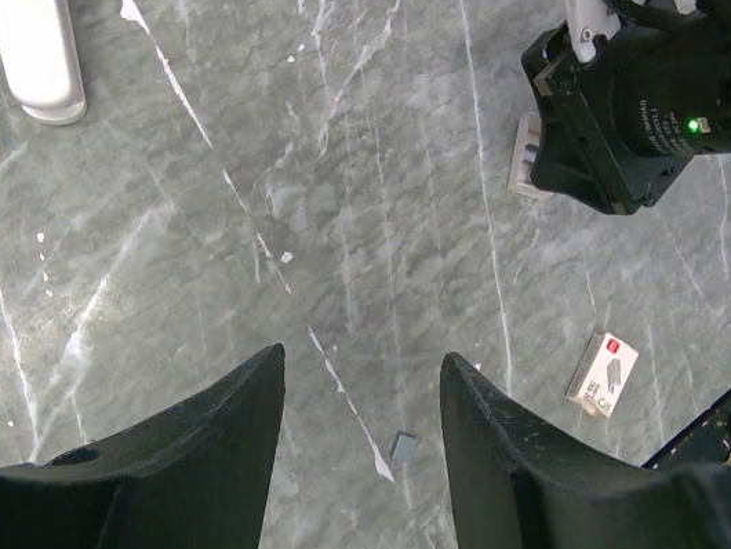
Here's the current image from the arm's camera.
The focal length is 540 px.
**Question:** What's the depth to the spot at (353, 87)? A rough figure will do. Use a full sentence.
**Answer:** The camera sees the spot at (353, 87) at a depth of 345 mm.

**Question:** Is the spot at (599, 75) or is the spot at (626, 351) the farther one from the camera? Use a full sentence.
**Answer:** Of the spot at (599, 75) and the spot at (626, 351), the camera is farther from the spot at (626, 351).

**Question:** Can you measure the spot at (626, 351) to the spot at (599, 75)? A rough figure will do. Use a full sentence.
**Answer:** As the crow flies, the spot at (626, 351) to the spot at (599, 75) is 210 mm.

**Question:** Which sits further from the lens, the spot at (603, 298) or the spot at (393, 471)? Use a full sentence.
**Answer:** In terms of distance to the camera, between the spot at (393, 471) and the spot at (603, 298) the larger belongs to the spot at (603, 298).

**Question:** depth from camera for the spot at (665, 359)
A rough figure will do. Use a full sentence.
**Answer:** The spot at (665, 359) lies at roughly 402 mm from the camera.

